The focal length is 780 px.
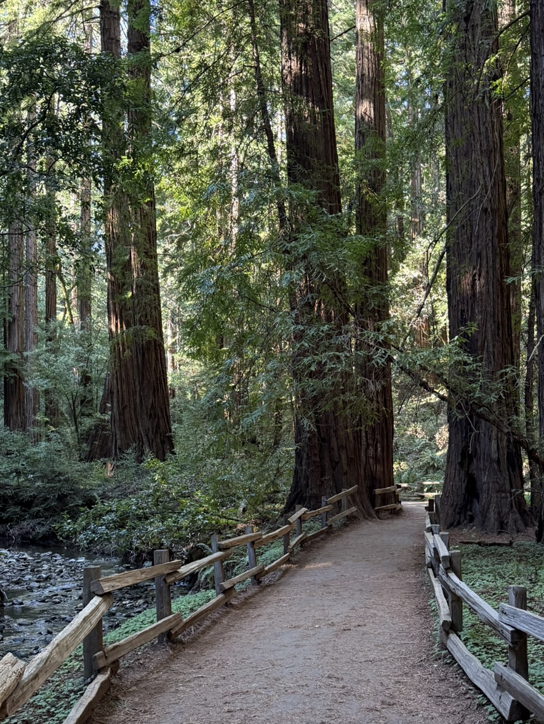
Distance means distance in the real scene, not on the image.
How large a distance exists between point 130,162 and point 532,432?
7.81 m

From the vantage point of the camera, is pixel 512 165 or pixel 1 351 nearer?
pixel 512 165

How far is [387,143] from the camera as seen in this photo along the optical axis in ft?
55.5

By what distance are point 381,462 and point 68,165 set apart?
34.5 feet

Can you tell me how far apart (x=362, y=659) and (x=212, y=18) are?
11.7 meters

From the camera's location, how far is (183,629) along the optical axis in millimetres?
8459

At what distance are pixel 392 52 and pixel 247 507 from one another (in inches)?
407

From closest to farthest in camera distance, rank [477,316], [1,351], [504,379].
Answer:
[504,379] < [477,316] < [1,351]

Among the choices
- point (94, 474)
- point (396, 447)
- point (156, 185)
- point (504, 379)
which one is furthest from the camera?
point (396, 447)

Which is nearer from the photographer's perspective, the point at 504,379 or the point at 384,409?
the point at 504,379

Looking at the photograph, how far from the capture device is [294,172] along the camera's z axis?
15197 millimetres

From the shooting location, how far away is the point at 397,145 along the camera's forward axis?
1302 cm

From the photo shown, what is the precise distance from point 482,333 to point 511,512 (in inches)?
120

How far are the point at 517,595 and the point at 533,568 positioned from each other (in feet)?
16.3

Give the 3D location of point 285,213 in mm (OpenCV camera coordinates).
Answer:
(230, -2283, 12385)

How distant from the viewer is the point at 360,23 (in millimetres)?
19128

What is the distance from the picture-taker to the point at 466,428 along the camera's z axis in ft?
43.1

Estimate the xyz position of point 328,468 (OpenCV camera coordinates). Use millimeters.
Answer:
(1218, 2262, 16330)

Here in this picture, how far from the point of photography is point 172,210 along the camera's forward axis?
2229 cm

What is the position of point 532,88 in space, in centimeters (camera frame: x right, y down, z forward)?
(364, -380, 1098)

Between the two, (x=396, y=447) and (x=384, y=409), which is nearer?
(x=384, y=409)

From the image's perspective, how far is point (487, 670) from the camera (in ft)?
19.4

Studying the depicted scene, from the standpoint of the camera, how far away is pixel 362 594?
1015cm
